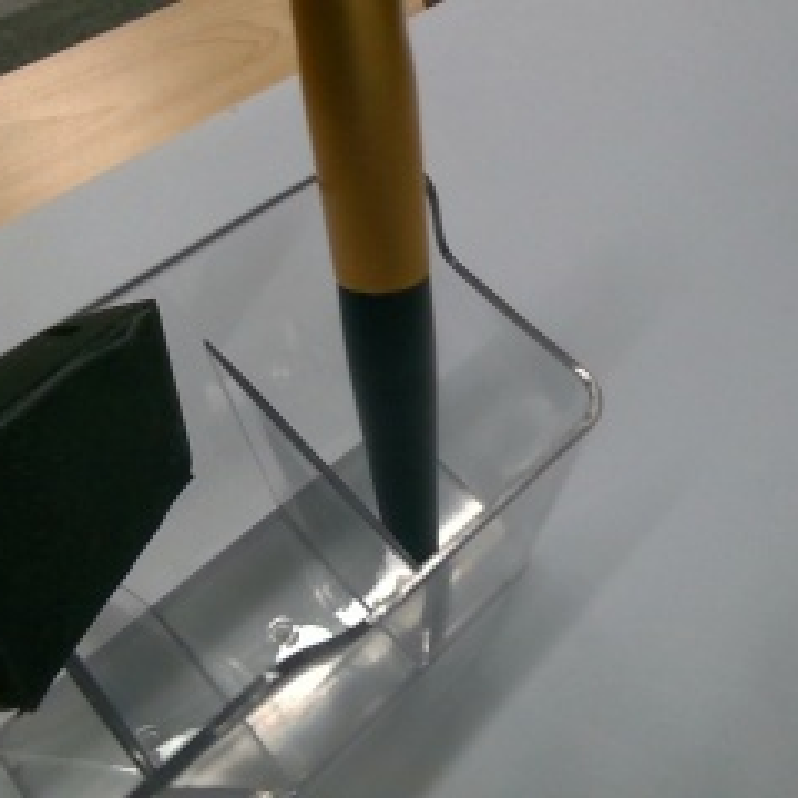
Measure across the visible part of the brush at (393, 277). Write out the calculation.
True size ≈ 1.6 cm
Edges: (335, 285), (431, 272)
Apparent size = √((431 - 335)² + (285 - 272)²) = 97 px
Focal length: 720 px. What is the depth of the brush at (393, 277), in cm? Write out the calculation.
Depth = focal length × true size / apparent size = 720 × 1.6 / 97 = 11.9 cm
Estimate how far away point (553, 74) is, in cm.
30.3
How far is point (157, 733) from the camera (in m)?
0.167
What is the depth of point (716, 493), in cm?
21.3
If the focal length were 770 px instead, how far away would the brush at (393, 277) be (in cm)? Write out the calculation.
Depth = focal length × true size / apparent size = 770 × 1.6 / 97 = 12.7 cm
